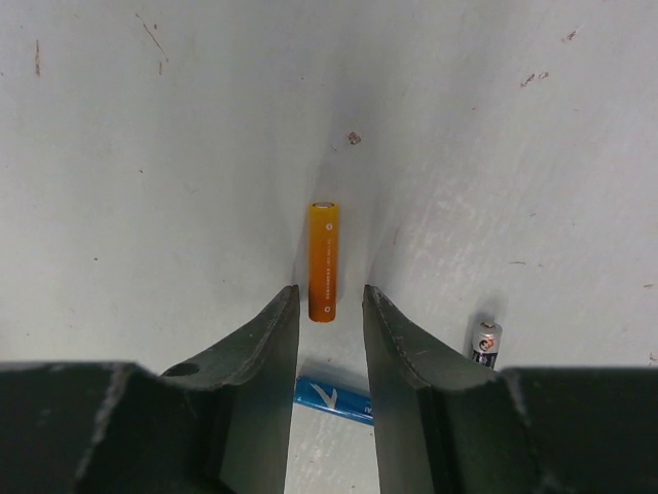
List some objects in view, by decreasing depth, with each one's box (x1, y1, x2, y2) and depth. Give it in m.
- blue battery: [295, 377, 373, 425]; 0.160 m
- black and silver battery: [471, 321, 502, 368]; 0.146 m
- orange battery: [308, 202, 339, 322]; 0.134 m

